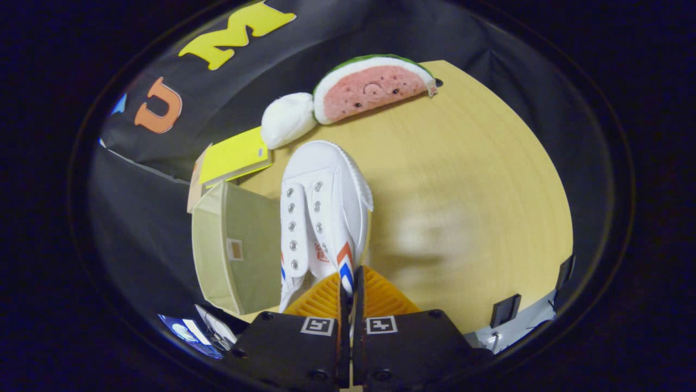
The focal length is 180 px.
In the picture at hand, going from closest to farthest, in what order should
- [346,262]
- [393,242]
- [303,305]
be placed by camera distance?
[303,305]
[346,262]
[393,242]

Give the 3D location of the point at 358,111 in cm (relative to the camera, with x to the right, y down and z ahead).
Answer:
(0.7, -13.7, 20.8)

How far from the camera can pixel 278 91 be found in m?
0.217

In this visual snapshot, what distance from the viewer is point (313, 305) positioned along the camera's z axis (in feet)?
0.282

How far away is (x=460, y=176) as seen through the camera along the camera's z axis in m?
0.144

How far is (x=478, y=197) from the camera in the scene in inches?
5.18

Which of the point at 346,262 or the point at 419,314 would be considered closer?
the point at 419,314

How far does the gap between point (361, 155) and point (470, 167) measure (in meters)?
0.120

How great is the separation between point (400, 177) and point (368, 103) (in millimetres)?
123

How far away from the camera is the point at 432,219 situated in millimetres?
144

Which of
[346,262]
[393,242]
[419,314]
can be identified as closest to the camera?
[419,314]

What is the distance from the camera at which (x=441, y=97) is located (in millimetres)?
179

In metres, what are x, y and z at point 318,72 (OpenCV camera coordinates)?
(-0.053, -0.227, 0.195)

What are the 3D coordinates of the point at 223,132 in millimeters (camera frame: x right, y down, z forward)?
(-284, -171, 276)

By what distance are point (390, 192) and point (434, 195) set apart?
4.2 cm

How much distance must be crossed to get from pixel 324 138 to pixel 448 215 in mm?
190

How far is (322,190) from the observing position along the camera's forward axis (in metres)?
0.133

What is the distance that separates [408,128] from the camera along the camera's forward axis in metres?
0.181

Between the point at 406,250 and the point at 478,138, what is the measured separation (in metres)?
0.160

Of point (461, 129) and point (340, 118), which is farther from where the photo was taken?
point (340, 118)

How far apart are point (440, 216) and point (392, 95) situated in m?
0.177

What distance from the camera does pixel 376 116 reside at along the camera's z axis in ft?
0.677

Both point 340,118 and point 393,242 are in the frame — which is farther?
point 340,118
